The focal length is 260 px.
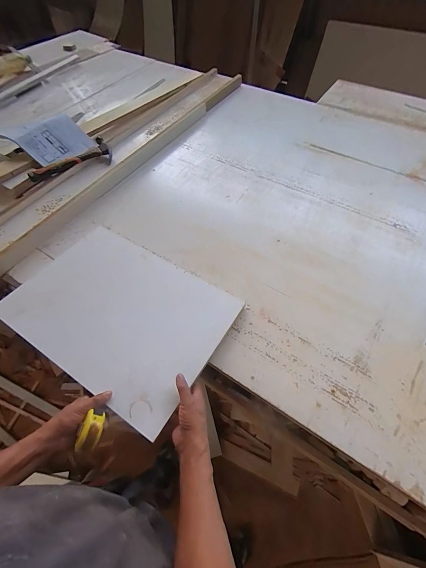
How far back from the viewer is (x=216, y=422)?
1.176 metres

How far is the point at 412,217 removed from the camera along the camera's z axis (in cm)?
77.7

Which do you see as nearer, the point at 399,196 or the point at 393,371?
the point at 393,371

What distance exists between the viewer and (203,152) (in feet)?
3.186

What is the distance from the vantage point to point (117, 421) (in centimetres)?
117.9

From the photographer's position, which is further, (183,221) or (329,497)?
(329,497)

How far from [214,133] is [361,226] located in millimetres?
657

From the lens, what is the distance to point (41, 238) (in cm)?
73.5

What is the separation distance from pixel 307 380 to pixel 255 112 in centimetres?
104.9

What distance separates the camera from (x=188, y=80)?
47.84 inches

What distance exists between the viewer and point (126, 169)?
0.876m

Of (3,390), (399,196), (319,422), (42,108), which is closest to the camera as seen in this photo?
(319,422)

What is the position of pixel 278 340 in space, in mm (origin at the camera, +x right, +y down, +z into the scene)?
(148, 129, 592)

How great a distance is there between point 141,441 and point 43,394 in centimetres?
51.9

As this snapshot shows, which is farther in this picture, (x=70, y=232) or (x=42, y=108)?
(x=42, y=108)

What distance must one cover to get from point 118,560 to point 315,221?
800 mm

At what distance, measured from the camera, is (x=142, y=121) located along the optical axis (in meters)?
1.092

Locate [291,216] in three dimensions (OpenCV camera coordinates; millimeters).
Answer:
(238, -204, 792)

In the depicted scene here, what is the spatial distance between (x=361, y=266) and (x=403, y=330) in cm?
18.3

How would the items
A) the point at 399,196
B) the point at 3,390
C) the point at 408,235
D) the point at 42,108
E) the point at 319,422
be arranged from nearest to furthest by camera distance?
1. the point at 319,422
2. the point at 408,235
3. the point at 399,196
4. the point at 42,108
5. the point at 3,390

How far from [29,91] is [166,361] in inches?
53.33

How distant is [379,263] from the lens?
2.282 ft

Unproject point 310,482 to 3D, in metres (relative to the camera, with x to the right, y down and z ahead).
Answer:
(0.390, 0.792, 1.046)
